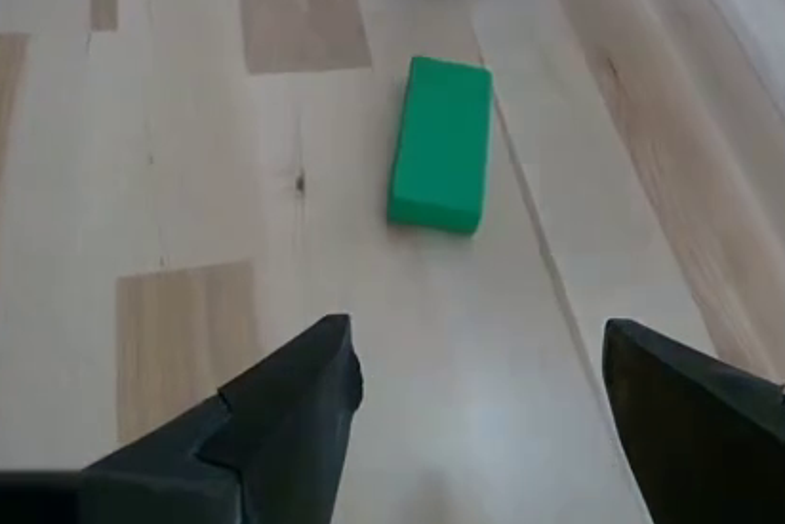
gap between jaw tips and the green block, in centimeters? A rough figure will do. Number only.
9
